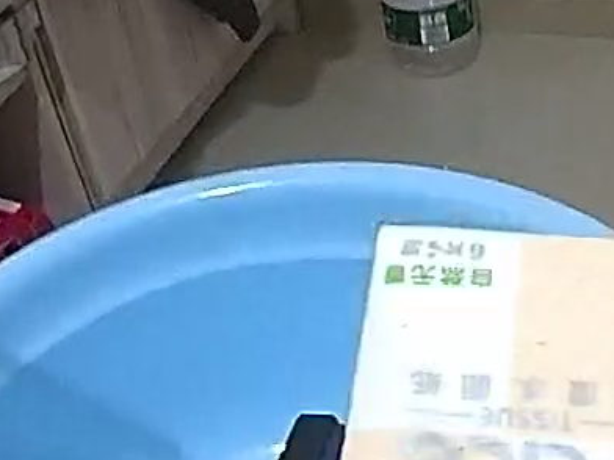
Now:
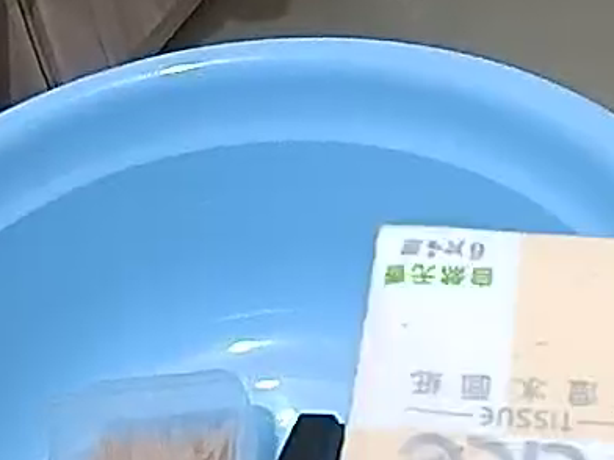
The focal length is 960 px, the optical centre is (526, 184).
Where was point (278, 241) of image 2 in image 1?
[310, 351]
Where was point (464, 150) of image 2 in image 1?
hidden
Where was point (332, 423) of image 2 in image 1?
on the gripper
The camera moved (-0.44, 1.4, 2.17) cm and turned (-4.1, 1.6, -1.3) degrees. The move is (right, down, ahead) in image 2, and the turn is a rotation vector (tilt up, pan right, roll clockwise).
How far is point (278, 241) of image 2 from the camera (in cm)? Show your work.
Match in image 1: (310, 351)
Lens distortion: too large to triangulate
Estimated depth ≈ 29.3 cm
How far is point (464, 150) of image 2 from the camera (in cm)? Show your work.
Match in image 1: hidden, so can't triangulate
Estimated depth ≈ 27.3 cm
